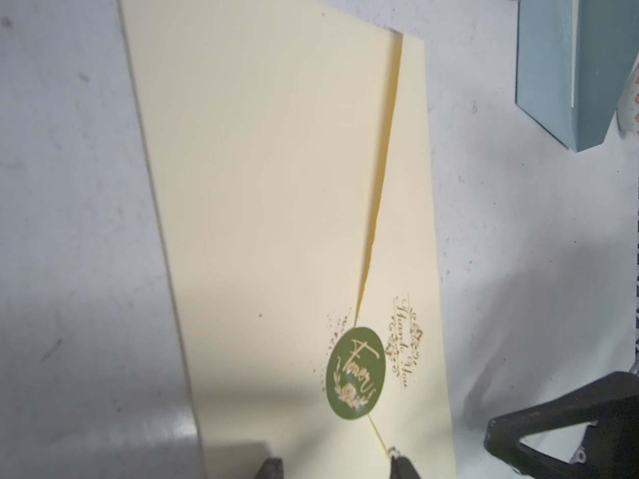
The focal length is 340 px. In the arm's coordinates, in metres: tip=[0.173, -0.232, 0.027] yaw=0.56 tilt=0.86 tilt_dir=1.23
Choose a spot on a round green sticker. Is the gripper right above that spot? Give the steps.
Round green sticker: at (356, 365)
Going straight down, the gripper lands at: (293, 450)
Gap right in the image ≈ 0.027 m
Gap up in the image ≈ 0.019 m
Image right, in the arm's axes = (cos(yaw), sin(yaw)) = (cos(0.56), sin(0.56)) = (0.847, 0.531)
Image up, in the arm's axes = (-sin(yaw), cos(yaw)) = (-0.531, 0.847)
Move = gap right * image right + gap up * image up = 0.027 * (0.847, 0.531) + 0.019 * (-0.531, 0.847) = (0.013, 0.030) m
Target = tip + move = (0.173, -0.232) + (0.013, 0.030) = (0.186, -0.202) m
Distance to move = sqrt(0.013^2 + 0.030^2) = 0.033 m
Lined up (within 0.02 m)? 0.033 >= 0.02, so no
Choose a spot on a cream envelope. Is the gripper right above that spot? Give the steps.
Cream envelope: at (281, 91)
Going straight down, the gripper lands at: (293, 450)
Gap right in the image ≈ -0.007 m
Gap up in the image ≈ 0.099 m
Image right, in the arm's axes = (cos(yaw), sin(yaw)) = (cos(0.56), sin(0.56)) = (0.847, 0.531)
Image up, in the arm's axes = (-sin(yaw), cos(yaw)) = (-0.531, 0.847)
Move = gap right * image right + gap up * image up = -0.007 * (0.847, 0.531) + 0.099 * (-0.531, 0.847) = (-0.058, 0.080) m
Target = tip + move = (0.173, -0.232) + (-0.058, 0.080) = (0.115, -0.152) m
Distance to move = sqrt((-0.058)^2 + 0.080^2) = 0.099 m
Lined up (within 0.02 m)? 0.099 >= 0.02, so no
